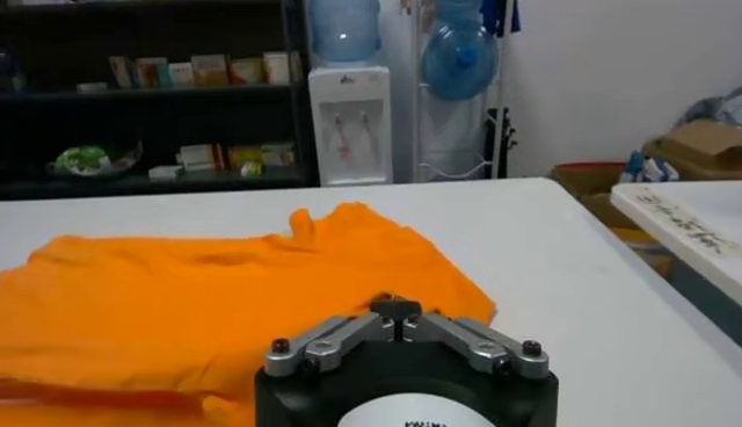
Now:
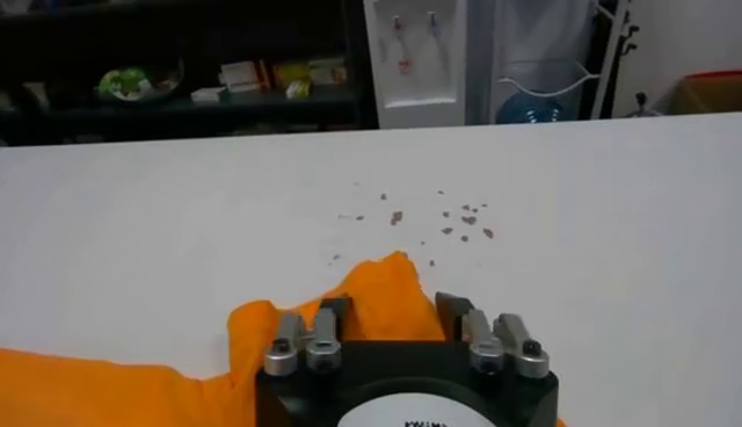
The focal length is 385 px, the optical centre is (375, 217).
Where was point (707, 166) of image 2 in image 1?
[512, 202]
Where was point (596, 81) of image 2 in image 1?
[490, 167]
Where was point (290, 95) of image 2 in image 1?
[244, 173]
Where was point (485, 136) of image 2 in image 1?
[397, 189]
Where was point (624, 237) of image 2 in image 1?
[465, 233]
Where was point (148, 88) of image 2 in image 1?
[108, 165]
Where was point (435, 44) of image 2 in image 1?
[367, 136]
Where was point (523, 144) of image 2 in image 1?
[419, 193]
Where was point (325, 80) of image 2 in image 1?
[275, 162]
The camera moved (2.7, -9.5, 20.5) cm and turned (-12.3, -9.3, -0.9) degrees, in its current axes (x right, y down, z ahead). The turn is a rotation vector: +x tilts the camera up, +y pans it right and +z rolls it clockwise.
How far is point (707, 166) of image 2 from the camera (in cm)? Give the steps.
In image 1: (512, 202)
Lens distortion: small
With the camera's turn undone = (512, 202) rotated by (12.3, 9.3, 0.9) degrees = (595, 115)
Disparity in x = 595 − 707 = -112 px
Pixels from centre = 595 − 375 = 220 px
Depth = (focal length × move right − pixels from centre × move ahead) / disparity = (385 × 2.7 − 220 × 20.5) / (-112) = (1039.5 − 4510) / (-112) = -3470.5 / (-112) = 31.0 cm
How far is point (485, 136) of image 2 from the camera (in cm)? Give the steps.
In image 1: (397, 189)
Lens distortion: small
With the camera's turn undone = (397, 189) rotated by (12.3, 9.3, 0.9) degrees = (464, 102)
Disparity in y = 102 − 136 = -34 px
Pixels from centre = 102 − 217 = -115 px
Depth = (focal length × move down − pixels from centre × move ahead) / disparity = (385 × (-9.5) − (-115) × 20.5) / (-34) = (-3657.5 − (-2357.5)) / (-34) = -1300 / (-34) = 38.2 cm
